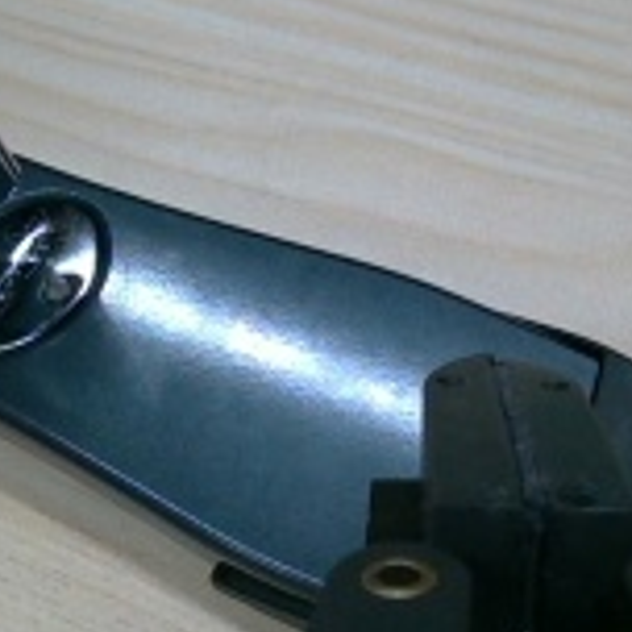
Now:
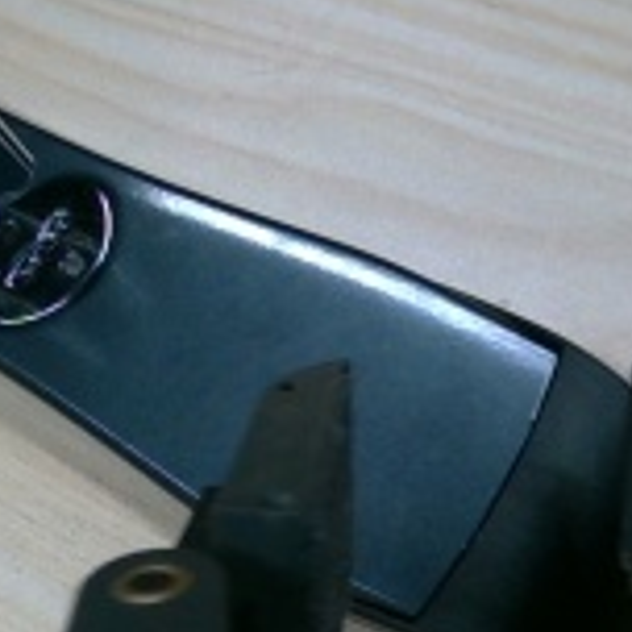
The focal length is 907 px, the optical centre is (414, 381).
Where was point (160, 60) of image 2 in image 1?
[132, 96]
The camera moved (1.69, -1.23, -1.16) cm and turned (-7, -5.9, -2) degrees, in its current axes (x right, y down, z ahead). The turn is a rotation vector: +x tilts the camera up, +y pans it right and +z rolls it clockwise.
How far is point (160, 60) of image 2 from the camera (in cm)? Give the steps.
Same point in image 1: (132, 96)
Lens distortion: small
Without the rotation = (132, 96) rotated by (7, 5.9, 2) degrees = (233, -30)
Shift in y = -30 - 60 = -90 px
Pixels from centre = -30 - 381 = -411 px
Depth = (focal length * move down - pixels from centre * move ahead) / shift = (907 * (-1.23) - (-411) * (-1.16)) / (-90) = (-1115.61 - 476.76) / (-90) = -1592.37 / (-90) = 17.7 cm
